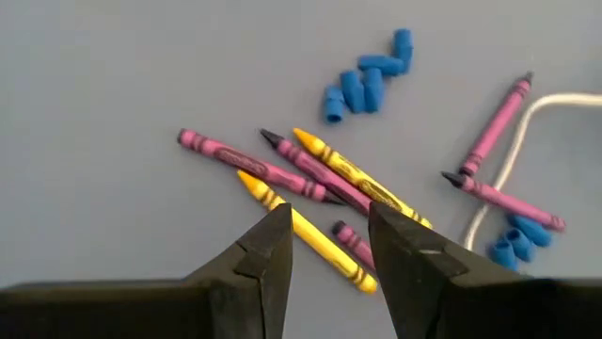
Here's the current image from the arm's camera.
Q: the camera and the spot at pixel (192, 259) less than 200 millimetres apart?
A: yes
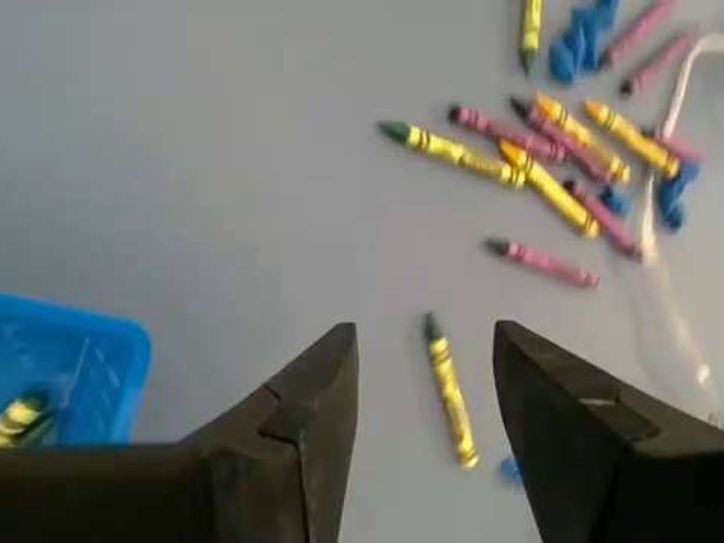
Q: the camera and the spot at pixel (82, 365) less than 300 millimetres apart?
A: yes
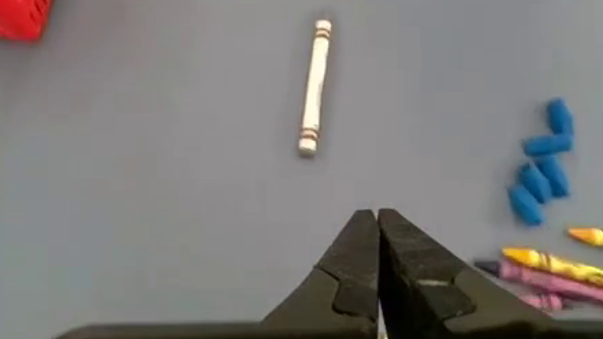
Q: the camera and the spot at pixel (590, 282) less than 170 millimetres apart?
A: no
